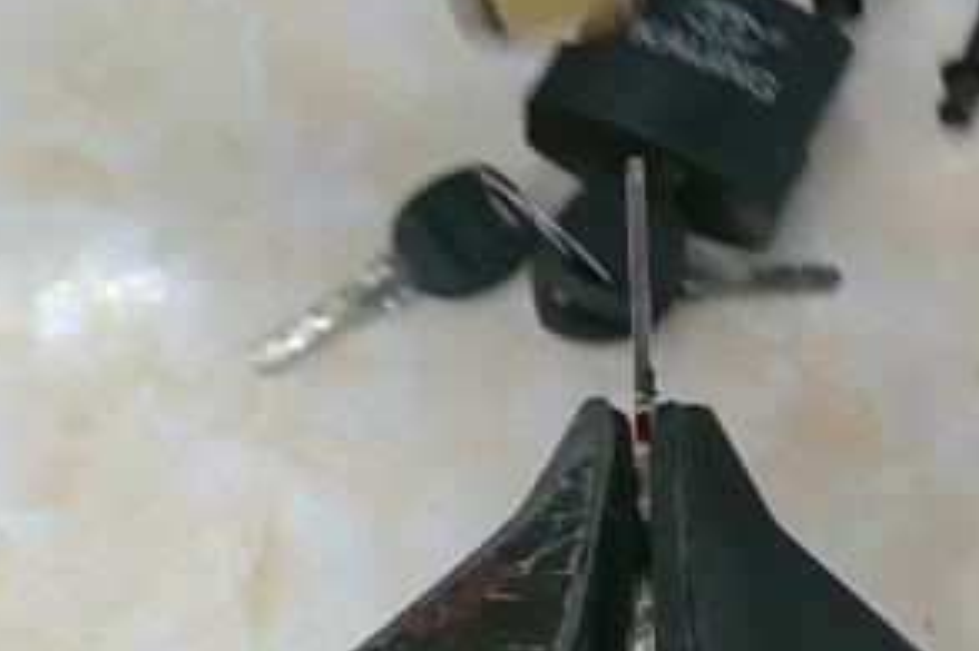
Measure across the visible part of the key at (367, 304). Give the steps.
Real size: about 6.1 cm
Opposite edges: (273, 376), (516, 193)
Size in pixels = sqrt((516 - 273)^2 + (376 - 193)^2) = 304 px
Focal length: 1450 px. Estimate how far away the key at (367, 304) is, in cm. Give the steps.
Depth = focal length * real size / size in pixels = 1450 * 6.1 / 304 = 29.1 cm
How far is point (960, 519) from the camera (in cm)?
28.1
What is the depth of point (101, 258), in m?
0.294
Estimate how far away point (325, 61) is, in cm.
31.8
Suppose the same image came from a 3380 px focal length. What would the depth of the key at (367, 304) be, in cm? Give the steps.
Depth = focal length * real size / size in pixels = 3380 * 6.1 / 304 = 67.8 cm
